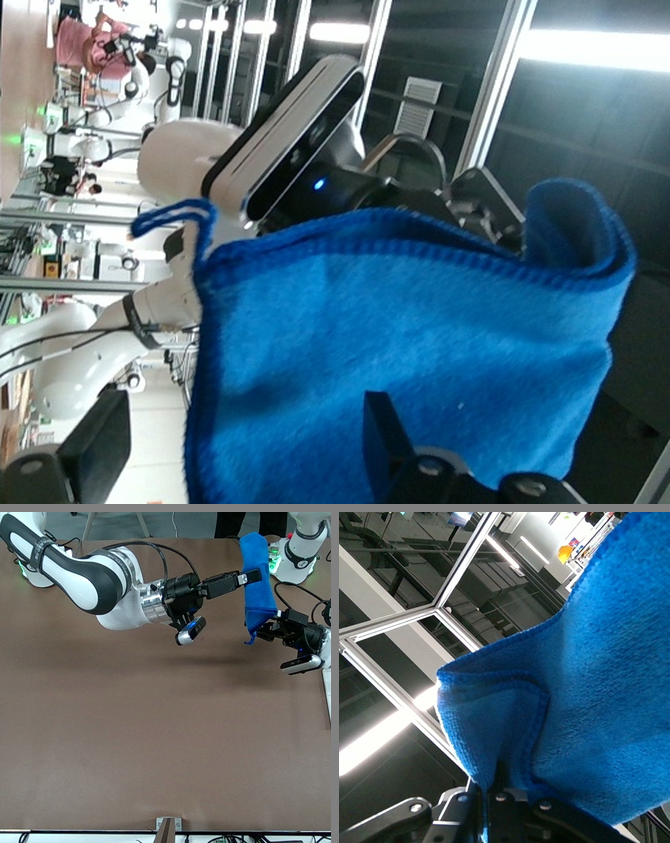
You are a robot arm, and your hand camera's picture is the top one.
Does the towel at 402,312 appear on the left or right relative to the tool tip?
Right
